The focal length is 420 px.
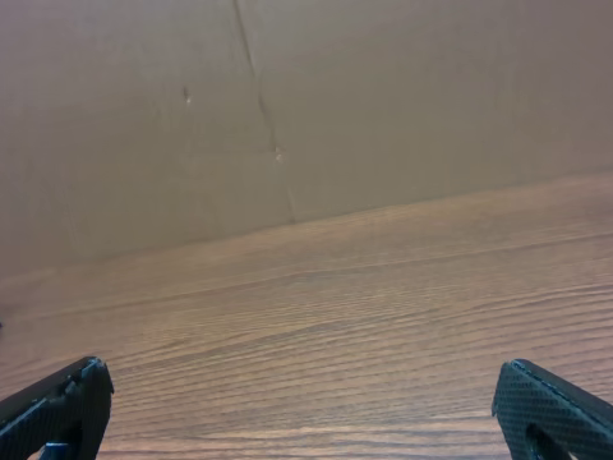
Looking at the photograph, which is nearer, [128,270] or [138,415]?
[138,415]

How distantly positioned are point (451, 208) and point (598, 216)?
16.9 cm

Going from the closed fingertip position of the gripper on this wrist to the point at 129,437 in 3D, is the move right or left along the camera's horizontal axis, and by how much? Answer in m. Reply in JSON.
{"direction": "left", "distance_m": 0.145}

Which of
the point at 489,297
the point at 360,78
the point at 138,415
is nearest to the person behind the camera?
the point at 138,415

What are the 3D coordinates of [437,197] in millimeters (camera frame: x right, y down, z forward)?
(193, -48, 613)

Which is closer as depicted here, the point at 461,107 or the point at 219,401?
the point at 219,401

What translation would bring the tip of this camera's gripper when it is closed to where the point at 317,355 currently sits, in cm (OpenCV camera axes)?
(1.1, 8.0, 28.2)

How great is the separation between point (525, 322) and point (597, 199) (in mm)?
255

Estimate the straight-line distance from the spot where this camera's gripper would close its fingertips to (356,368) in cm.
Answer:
27.3

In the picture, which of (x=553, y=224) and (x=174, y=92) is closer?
(x=553, y=224)

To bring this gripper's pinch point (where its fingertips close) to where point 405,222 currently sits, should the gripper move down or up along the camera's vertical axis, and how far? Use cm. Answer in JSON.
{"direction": "up", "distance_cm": 4.4}

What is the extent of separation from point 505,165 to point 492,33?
0.175 meters

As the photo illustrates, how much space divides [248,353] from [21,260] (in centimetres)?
56.1

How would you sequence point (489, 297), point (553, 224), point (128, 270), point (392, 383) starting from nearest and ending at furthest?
point (392, 383) → point (489, 297) → point (553, 224) → point (128, 270)

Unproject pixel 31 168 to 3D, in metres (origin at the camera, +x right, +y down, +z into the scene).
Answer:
(-0.434, -0.098, 0.643)

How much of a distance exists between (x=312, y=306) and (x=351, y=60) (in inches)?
12.62

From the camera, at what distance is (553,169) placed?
579 mm

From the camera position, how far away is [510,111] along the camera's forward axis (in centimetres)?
55.0

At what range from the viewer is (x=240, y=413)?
336 millimetres

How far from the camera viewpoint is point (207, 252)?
2.076 ft

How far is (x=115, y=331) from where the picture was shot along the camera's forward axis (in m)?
0.492

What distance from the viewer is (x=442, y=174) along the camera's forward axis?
59.6cm

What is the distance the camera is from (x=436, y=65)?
21.00 inches

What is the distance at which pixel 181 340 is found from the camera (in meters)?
0.445

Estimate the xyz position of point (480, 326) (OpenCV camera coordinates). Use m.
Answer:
(0.152, 0.084, 0.362)

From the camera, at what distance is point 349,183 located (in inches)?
24.16

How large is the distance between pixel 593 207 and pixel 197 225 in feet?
1.794
